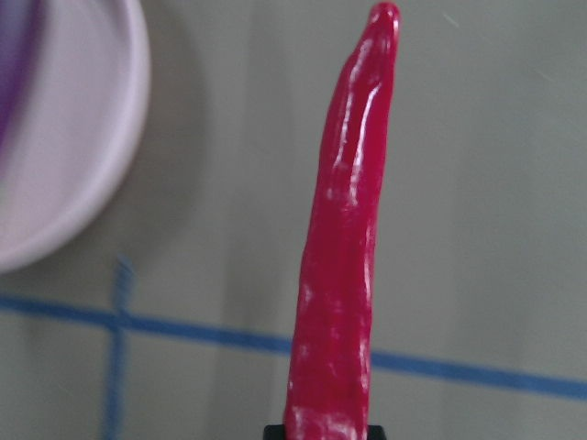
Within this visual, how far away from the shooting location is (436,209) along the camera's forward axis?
0.796 ft

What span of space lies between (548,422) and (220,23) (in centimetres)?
29.7

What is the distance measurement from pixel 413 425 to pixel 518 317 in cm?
8.5

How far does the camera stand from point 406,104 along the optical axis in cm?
24.6

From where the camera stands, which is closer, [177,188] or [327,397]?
[327,397]

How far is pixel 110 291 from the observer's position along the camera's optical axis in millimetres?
254

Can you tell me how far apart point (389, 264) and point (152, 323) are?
14.3 cm

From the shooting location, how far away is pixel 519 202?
24.0 cm

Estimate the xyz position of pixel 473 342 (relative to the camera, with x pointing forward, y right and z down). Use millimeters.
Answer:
(240, 102, 68)

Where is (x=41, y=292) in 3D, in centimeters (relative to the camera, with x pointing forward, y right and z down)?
(25.8, -15.3, 4.3)

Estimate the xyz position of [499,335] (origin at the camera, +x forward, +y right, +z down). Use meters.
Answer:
(0.239, 0.116, 0.064)

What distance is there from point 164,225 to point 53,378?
0.369 ft

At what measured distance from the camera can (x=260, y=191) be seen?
0.819 ft

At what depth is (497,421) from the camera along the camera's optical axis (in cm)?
23.6

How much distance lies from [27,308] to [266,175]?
166 mm

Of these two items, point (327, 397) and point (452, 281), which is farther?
point (452, 281)

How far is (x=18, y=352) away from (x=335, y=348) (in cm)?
21.9

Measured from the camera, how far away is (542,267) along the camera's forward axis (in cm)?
23.8

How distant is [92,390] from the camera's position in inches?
9.87

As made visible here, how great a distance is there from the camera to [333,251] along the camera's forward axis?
145mm
